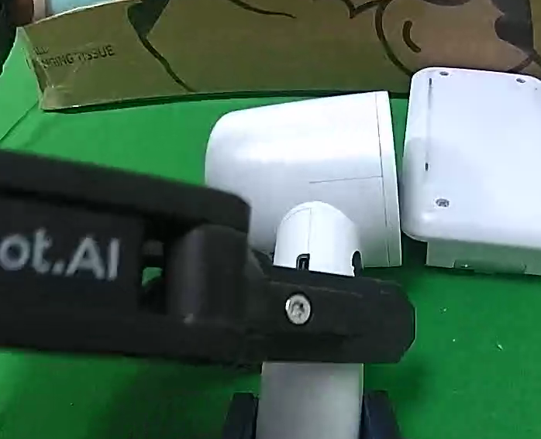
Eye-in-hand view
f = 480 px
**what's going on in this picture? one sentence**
a black robot arm or gripper part reaches over a green surface with some white plastic devices on it and a brown cardboard box behind them.

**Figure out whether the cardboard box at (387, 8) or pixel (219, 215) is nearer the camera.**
pixel (219, 215)

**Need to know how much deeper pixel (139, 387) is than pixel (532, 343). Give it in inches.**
1.0

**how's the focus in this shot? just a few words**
a bit soft, with blur on the left

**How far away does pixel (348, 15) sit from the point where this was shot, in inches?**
9.4

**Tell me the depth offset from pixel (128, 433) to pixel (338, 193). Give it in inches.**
-1.4

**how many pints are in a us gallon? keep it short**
8 pints

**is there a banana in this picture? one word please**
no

